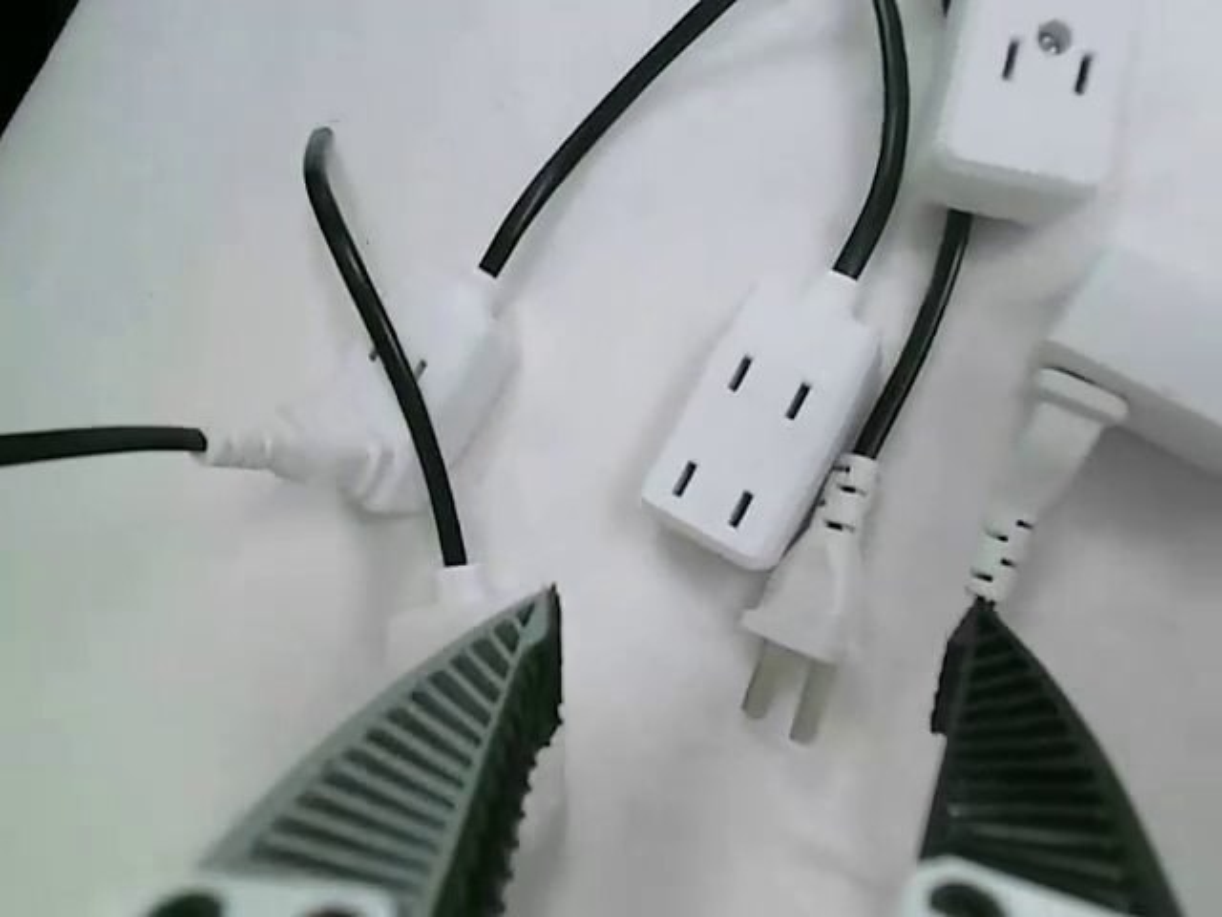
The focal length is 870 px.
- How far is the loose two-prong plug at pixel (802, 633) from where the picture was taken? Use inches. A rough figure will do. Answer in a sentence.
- The depth of the loose two-prong plug at pixel (802, 633) is 6 in.
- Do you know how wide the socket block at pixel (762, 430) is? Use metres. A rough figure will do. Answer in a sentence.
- Edge to edge, the socket block at pixel (762, 430) spans 0.03 m.
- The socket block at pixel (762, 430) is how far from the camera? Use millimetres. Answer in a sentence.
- The distance between the lens and the socket block at pixel (762, 430) is 153 mm.
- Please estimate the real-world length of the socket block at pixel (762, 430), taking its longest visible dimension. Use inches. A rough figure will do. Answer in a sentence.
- The length of the socket block at pixel (762, 430) is about 2 in.
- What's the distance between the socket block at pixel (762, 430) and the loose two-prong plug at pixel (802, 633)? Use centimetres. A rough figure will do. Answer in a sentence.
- A string stretched from the socket block at pixel (762, 430) to the loose two-prong plug at pixel (802, 633) would measure 4 cm.
